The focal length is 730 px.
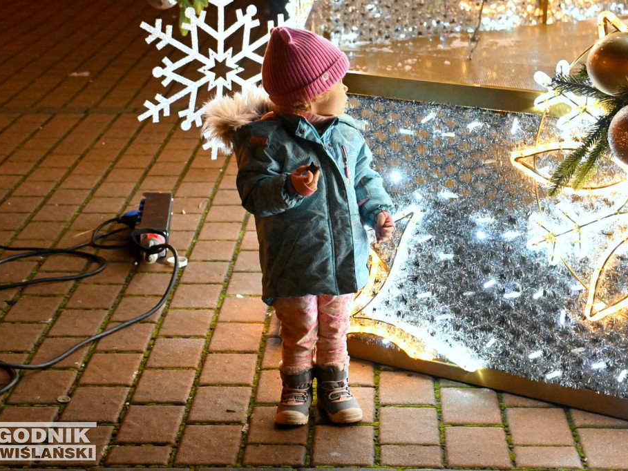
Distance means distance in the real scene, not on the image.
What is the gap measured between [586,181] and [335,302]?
0.92 meters

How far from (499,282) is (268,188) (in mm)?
986

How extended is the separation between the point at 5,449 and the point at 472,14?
8.36ft

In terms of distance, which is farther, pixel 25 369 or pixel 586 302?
pixel 25 369

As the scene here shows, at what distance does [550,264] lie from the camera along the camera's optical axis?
8.57ft

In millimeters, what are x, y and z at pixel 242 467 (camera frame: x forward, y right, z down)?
(2554, -248, 809)

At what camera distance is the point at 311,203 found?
2426mm

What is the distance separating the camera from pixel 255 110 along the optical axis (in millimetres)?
2478

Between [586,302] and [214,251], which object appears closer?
[586,302]

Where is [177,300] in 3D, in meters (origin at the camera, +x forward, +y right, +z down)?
(3.55, -0.66, 0.31)

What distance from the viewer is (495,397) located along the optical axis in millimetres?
2842

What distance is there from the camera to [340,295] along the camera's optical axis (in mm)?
2558

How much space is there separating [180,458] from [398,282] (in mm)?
1038

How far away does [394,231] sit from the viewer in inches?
109

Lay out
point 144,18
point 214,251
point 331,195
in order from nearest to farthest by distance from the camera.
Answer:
point 331,195
point 214,251
point 144,18

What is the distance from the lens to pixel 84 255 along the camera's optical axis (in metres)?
3.94

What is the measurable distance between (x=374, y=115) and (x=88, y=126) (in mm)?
3499

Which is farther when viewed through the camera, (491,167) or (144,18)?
(144,18)

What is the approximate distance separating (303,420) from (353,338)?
46 cm

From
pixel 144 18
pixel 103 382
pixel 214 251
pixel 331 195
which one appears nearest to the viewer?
pixel 331 195

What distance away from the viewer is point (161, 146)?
526 cm

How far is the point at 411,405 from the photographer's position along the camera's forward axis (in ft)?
9.25

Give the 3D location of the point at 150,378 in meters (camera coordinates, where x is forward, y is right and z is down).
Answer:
(3.02, -0.67, 0.59)
